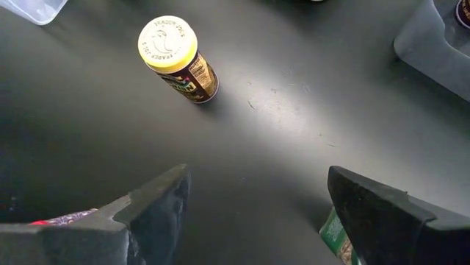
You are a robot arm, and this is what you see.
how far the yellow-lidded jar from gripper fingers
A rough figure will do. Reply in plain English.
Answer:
Distance is 0.14 meters.
